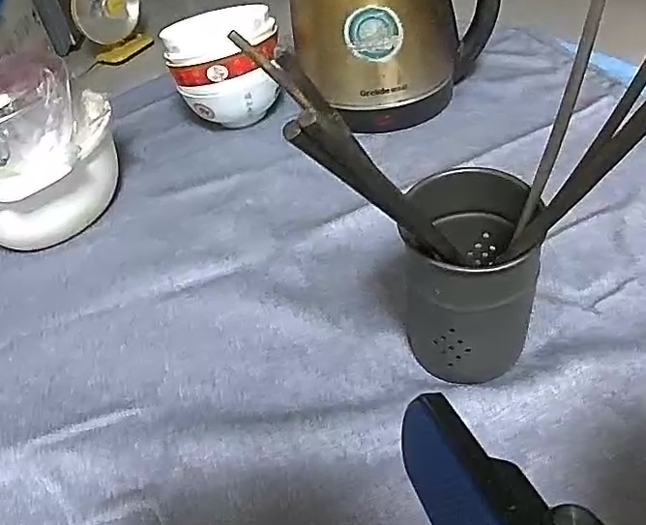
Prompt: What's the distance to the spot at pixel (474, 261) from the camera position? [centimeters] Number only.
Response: 33.1

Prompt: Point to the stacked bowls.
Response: (223, 67)

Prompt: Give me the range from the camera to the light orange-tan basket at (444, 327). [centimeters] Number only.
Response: light orange-tan basket not visible

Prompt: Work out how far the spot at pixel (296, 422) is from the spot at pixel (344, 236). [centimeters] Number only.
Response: 16.6

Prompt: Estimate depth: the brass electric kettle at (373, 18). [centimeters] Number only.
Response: 49.0

